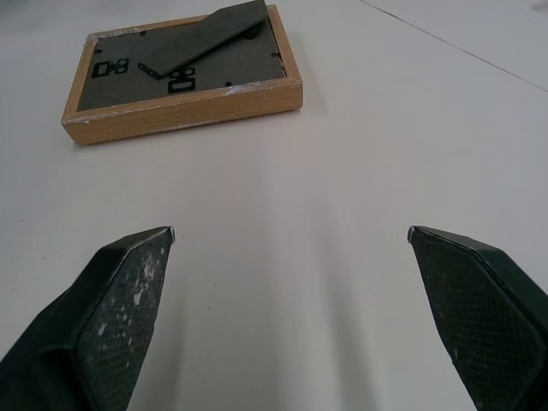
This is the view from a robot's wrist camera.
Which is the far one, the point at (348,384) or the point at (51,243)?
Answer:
point at (51,243)
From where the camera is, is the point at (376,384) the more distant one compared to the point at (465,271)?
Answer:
Yes.
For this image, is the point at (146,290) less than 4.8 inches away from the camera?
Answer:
Yes.
